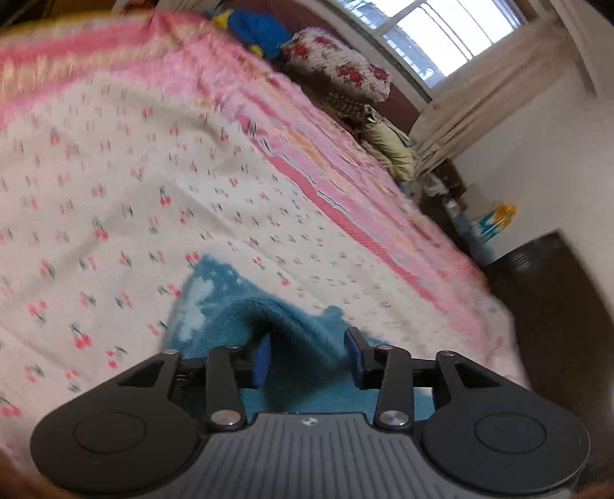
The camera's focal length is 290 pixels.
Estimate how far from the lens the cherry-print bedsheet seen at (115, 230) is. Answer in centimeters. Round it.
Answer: 19 cm
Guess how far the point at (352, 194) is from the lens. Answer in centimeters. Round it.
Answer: 62 cm
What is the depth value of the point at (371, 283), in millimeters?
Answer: 466 mm
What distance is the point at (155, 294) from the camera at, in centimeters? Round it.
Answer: 20 cm
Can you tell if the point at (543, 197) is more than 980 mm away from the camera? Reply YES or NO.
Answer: YES
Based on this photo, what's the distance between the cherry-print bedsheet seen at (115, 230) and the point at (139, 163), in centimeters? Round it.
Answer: 8 cm
